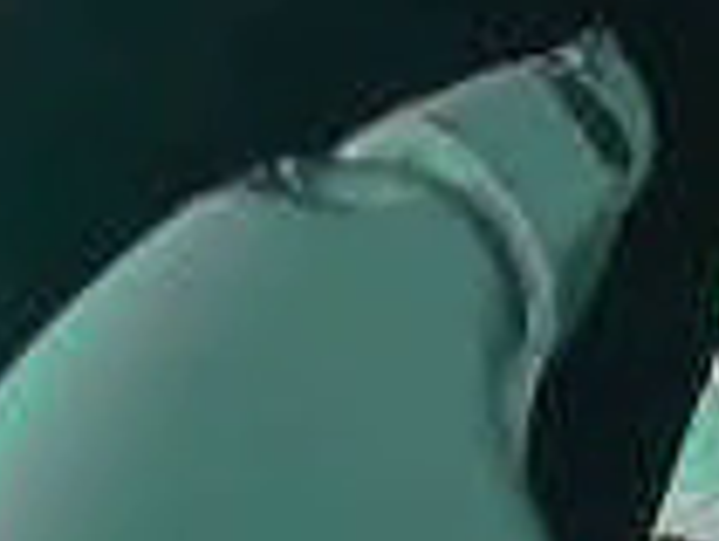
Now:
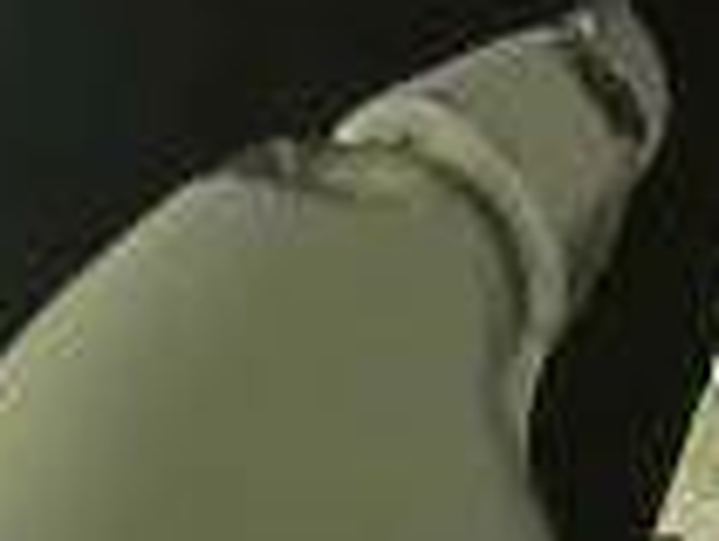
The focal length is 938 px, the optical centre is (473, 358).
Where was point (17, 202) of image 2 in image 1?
[22, 125]
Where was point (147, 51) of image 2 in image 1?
out of view
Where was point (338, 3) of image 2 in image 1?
out of view
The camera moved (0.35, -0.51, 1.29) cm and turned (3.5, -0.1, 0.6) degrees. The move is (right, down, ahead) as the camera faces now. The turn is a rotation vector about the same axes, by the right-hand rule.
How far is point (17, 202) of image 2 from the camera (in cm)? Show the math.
In image 1: (22, 125)
Lens distortion: too large to triangulate
Estimated depth ≈ 101.7 cm
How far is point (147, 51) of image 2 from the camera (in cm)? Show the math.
In image 1: out of view, so can't triangulate
Estimated depth ≈ 101.0 cm
